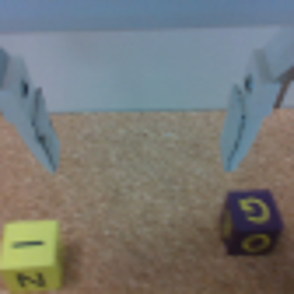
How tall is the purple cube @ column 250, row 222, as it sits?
It stands 36 mm high.

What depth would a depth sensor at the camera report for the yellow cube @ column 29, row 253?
About 235 mm from the camera.

